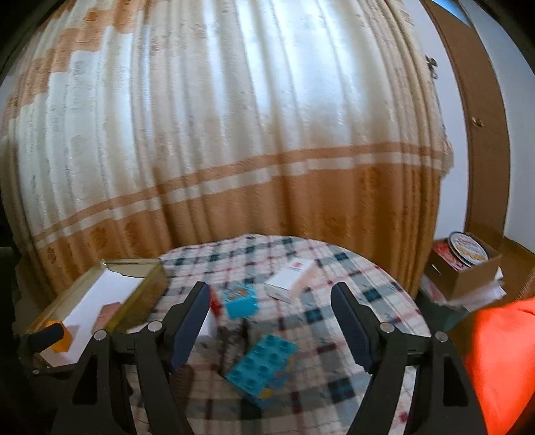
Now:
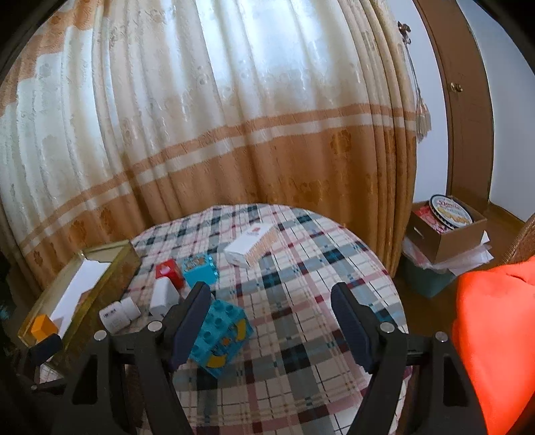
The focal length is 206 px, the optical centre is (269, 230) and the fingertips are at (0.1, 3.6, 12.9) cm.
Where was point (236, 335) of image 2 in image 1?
[286, 368]
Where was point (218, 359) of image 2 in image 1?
[268, 391]
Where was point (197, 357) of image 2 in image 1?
[252, 390]
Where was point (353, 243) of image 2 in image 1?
[389, 283]
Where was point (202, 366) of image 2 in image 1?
[254, 398]
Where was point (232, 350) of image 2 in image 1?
[279, 382]
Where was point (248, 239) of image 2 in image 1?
[290, 274]
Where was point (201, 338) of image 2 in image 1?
[254, 371]
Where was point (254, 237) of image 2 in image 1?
[296, 272]
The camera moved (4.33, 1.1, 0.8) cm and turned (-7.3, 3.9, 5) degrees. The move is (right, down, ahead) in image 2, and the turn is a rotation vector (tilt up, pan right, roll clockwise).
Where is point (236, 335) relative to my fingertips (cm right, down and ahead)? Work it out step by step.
Match in image 1: (286, 368)
Lens distortion: too large to triangulate
Depth ≈ 16.3 cm
Right of the camera ≈ -2.9 cm
Down from the camera ≈ 9.2 cm
From the fingertips = (right, down, depth) − fingertips = (-2.9, 9.2, 16.3) − (0.1, 3.6, 12.9) = (-3.0, 5.6, 3.4) cm
Between the fingers? no
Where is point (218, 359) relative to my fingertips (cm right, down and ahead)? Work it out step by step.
Match in image 1: (268, 391)
Lens distortion: too large to triangulate
Depth ≈ 14.5 cm
Right of the camera ≈ -4.3 cm
Down from the camera ≈ 10.8 cm
From the fingertips = (right, down, depth) − fingertips = (-4.3, 10.8, 14.5) − (0.1, 3.6, 12.9) = (-4.4, 7.2, 1.6) cm
Between the fingers? no
